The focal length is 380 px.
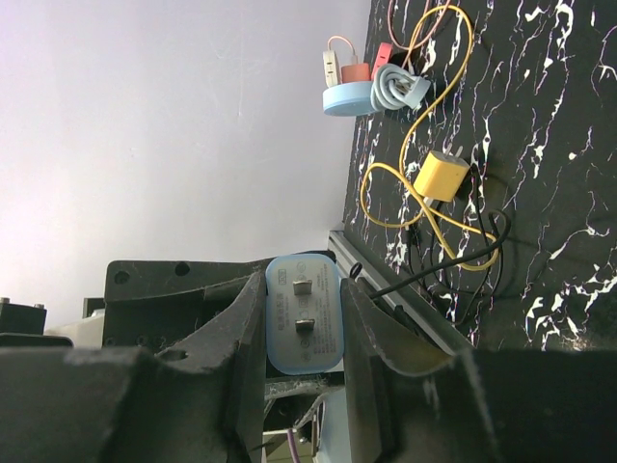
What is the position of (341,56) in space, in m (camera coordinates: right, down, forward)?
(0.056, -0.342, 0.718)

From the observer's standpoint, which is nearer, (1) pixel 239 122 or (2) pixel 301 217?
(1) pixel 239 122

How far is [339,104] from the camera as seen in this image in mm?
534

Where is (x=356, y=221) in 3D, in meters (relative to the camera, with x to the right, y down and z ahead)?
(0.082, -0.026, 0.706)

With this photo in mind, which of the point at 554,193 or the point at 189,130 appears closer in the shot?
the point at 554,193

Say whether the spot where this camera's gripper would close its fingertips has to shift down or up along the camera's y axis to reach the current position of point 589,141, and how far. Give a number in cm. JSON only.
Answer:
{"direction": "up", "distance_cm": 8.6}

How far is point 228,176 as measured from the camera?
75.6cm

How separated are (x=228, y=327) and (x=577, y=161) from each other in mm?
292

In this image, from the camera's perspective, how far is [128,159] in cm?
70.4

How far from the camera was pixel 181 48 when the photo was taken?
0.662 metres

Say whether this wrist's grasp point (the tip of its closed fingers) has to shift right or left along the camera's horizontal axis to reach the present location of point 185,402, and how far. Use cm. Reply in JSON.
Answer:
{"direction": "left", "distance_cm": 1.6}

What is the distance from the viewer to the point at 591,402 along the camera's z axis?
0.102ft

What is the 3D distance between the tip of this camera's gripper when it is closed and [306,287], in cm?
0.9

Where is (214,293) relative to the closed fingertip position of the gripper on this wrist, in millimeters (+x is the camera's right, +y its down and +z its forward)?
(-48, 10, 41)

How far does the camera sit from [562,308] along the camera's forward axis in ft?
0.931

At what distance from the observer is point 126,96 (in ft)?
2.194

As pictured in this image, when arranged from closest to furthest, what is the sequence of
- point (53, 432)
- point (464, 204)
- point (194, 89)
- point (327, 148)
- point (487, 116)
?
point (53, 432)
point (487, 116)
point (464, 204)
point (194, 89)
point (327, 148)

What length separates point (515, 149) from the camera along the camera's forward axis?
33.2cm

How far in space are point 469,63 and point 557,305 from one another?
0.260 metres

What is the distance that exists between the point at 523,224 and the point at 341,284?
25.3cm

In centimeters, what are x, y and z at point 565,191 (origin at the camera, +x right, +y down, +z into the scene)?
(19.2, -3.3, 28.4)

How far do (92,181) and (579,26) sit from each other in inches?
29.41

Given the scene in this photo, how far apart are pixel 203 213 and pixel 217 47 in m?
0.312

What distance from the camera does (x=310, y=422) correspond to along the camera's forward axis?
0.904m

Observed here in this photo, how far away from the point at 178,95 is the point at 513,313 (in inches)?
25.18

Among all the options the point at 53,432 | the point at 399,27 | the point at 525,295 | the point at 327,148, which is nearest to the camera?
the point at 53,432

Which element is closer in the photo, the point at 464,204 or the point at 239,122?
the point at 464,204
